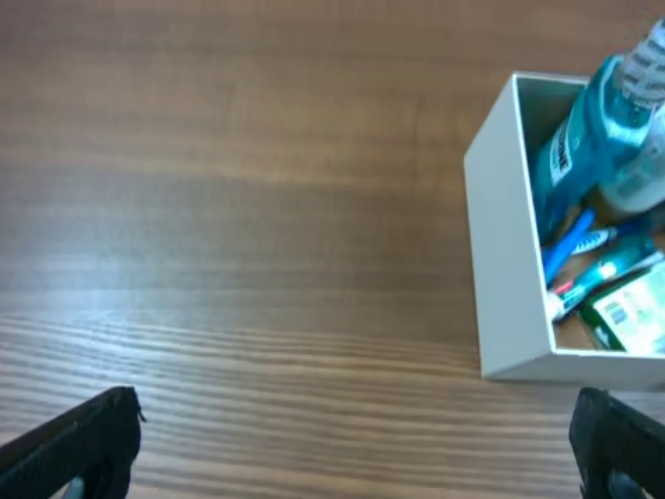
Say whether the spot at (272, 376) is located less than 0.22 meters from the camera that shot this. No
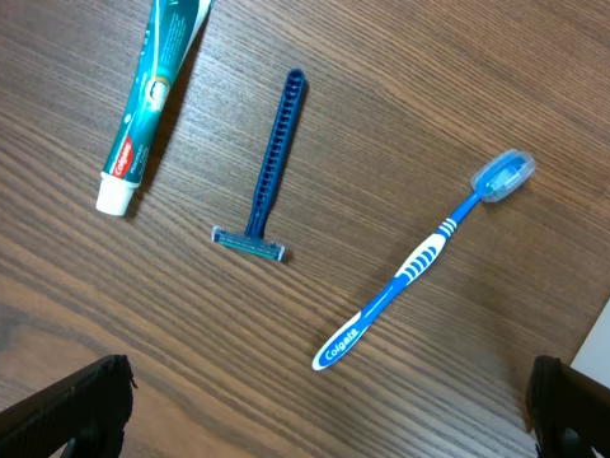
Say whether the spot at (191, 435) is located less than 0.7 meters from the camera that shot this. Yes
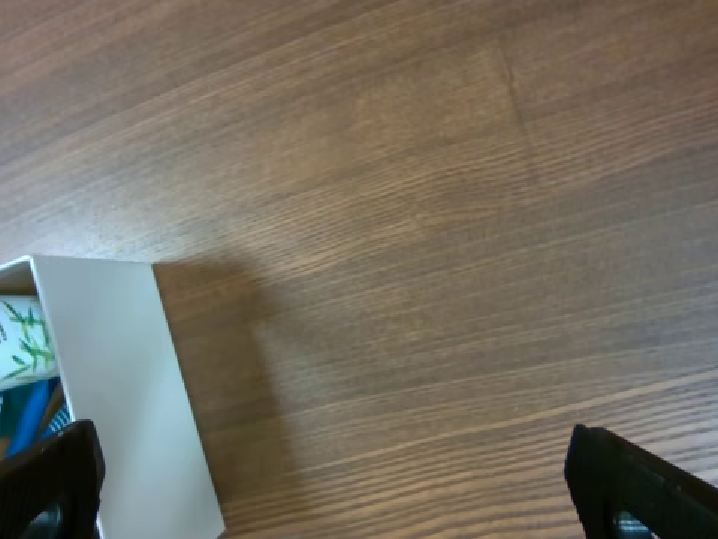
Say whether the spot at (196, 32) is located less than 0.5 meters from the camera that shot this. Yes
